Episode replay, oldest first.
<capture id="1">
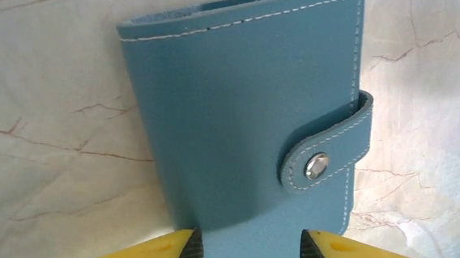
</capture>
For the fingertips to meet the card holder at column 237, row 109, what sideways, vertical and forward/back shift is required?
left: 4mm, up: 40mm and forward: 8mm

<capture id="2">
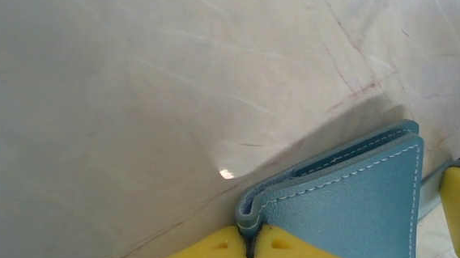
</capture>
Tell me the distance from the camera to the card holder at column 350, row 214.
111mm

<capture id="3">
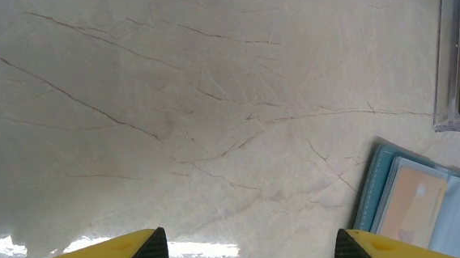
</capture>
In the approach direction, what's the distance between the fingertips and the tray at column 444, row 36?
127mm

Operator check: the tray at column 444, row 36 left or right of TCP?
right

